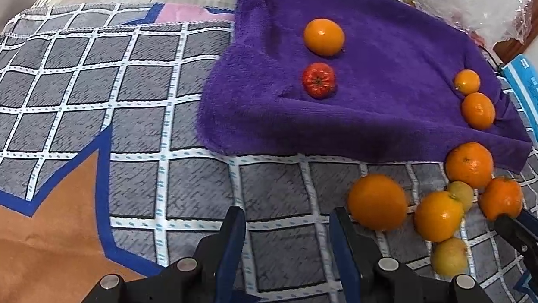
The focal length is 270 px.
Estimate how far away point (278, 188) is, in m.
0.146
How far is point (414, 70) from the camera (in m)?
0.257
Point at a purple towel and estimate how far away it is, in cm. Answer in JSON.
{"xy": [393, 107], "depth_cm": 21.0}
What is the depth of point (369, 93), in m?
0.209
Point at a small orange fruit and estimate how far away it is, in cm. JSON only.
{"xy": [477, 107], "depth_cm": 22.3}
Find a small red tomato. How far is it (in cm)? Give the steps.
Pixel: (318, 80)
Edges: (311, 64), (327, 96)
Size in pixels = sqrt((327 - 311)**2 + (96 - 64)**2) = 36 px
Actual size ~ 2.5 cm
Distance = focal length * actual size / size in pixels = 270 * 2.5 / 36 = 18.8 cm
